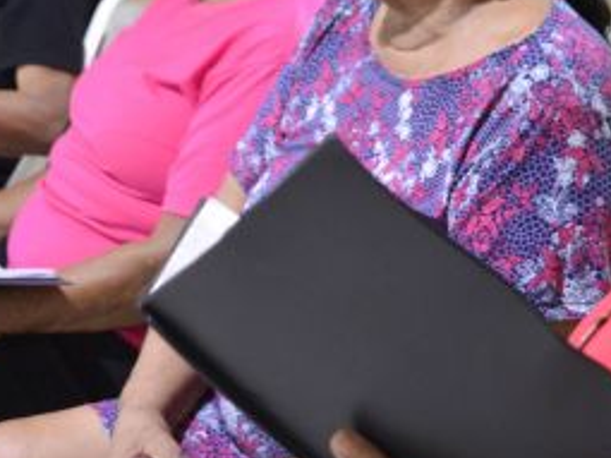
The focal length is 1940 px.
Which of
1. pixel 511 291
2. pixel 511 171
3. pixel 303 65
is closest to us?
pixel 511 291

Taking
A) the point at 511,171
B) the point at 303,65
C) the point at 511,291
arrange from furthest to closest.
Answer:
the point at 303,65
the point at 511,171
the point at 511,291

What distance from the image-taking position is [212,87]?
92.3 inches

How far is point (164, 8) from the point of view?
2.54 meters

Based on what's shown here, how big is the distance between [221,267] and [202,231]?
89 centimetres

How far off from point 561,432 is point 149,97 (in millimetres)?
1362

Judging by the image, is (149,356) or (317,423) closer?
(317,423)

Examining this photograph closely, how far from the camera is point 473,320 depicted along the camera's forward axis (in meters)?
1.13

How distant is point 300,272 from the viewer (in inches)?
47.2

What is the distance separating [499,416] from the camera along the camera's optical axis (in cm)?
113

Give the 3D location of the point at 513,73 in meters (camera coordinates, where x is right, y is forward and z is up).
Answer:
(0.20, 1.86, 0.15)

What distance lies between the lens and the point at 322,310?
47.0 inches

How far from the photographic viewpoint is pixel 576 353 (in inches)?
43.1

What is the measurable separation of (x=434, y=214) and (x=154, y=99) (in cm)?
67

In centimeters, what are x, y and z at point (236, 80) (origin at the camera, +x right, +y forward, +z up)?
(-8, 232, 18)

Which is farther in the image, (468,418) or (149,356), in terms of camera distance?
(149,356)

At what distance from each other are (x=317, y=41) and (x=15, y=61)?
81 centimetres

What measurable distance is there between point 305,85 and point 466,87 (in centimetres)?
27

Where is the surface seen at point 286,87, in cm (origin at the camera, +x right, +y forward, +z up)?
(-2, 212, 15)

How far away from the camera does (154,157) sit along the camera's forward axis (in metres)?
2.40

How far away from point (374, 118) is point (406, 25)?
0.44ft

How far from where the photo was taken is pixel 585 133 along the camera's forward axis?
1.82 meters

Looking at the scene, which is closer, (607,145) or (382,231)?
(382,231)
